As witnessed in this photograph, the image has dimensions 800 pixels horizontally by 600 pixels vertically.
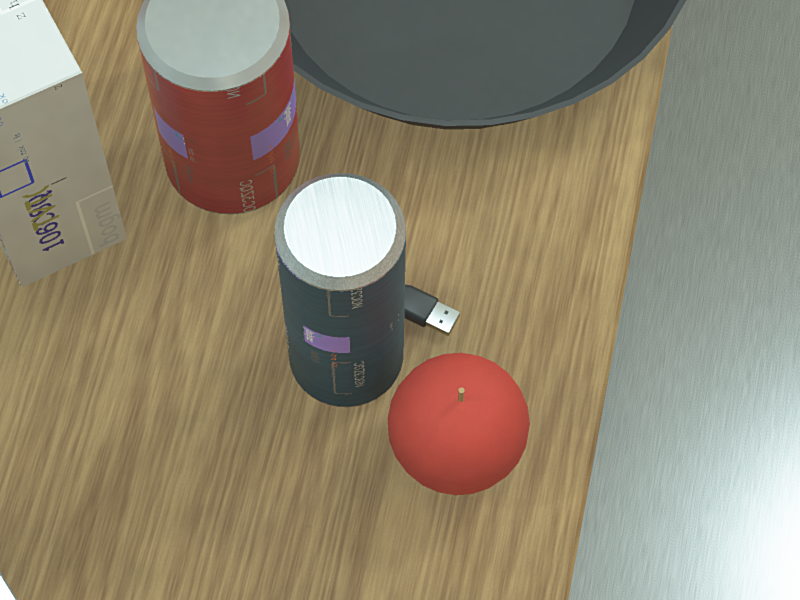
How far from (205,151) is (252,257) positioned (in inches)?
2.76

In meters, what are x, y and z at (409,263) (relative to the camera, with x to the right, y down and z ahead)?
(0.005, -0.017, 0.920)

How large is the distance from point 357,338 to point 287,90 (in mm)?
124

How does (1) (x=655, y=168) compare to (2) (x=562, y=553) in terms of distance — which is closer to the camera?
(2) (x=562, y=553)

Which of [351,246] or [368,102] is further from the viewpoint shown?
[368,102]

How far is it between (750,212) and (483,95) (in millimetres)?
1075

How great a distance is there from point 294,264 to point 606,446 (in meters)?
1.138

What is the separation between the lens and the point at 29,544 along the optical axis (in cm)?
86.0

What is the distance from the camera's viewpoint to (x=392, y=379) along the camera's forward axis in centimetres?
88.2

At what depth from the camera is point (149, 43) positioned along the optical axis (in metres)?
0.827

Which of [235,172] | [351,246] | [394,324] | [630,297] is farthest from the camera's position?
[630,297]

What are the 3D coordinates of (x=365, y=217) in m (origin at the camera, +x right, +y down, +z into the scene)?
(-0.014, -0.033, 0.779)

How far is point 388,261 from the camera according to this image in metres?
0.773

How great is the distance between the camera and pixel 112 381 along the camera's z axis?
89.3 cm

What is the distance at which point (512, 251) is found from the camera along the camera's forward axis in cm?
92.3

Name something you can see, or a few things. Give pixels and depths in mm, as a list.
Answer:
- USB stick (428, 311): 900 mm

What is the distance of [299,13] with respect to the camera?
38.33 inches

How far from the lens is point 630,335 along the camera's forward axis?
6.307 ft
